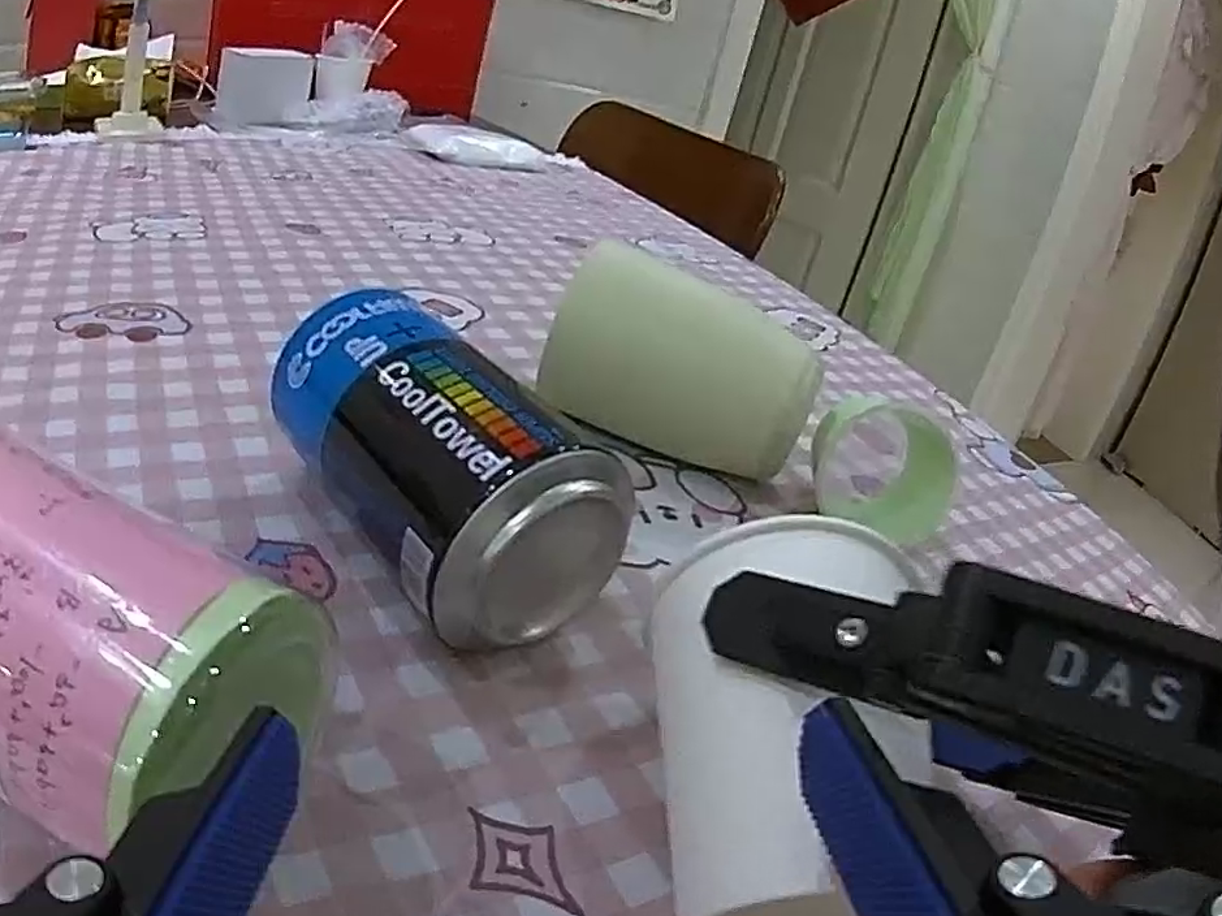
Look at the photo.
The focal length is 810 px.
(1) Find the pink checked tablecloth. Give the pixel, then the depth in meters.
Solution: <46, 286>, 0.353 m
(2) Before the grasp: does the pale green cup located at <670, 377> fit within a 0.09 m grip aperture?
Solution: Yes.
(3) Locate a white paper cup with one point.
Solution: <735, 742>
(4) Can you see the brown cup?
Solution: No.
